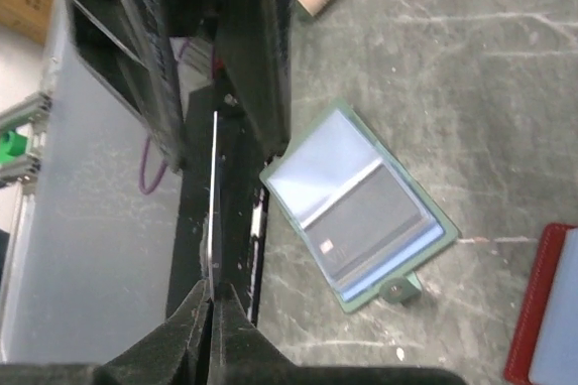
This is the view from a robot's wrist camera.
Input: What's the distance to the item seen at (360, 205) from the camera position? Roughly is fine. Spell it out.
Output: thirty-five centimetres
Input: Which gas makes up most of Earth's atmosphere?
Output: Nitrogen
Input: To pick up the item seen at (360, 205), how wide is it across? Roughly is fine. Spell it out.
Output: ten centimetres
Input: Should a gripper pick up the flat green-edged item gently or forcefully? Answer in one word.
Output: Gently
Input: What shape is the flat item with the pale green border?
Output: It is a rectangle with a small rounded tab sticking out at one end.
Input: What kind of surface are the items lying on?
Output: A grey, marble-patterned surface
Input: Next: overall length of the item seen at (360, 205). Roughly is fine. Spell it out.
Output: fifteen centimetres
